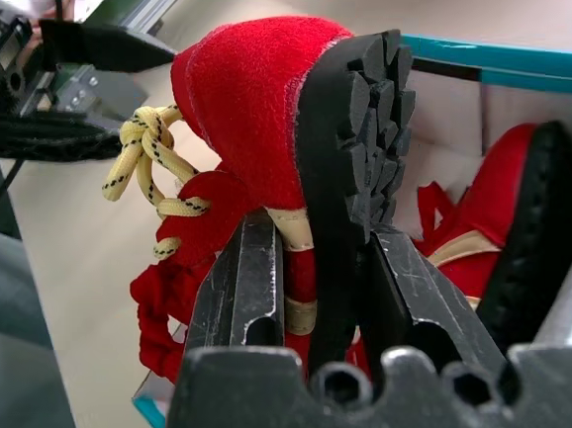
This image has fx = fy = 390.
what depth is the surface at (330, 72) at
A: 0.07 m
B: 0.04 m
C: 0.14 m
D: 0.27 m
A
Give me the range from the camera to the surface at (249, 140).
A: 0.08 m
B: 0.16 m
A
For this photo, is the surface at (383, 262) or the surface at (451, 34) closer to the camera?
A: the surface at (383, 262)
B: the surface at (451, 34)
A
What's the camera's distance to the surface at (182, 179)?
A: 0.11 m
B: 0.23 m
A
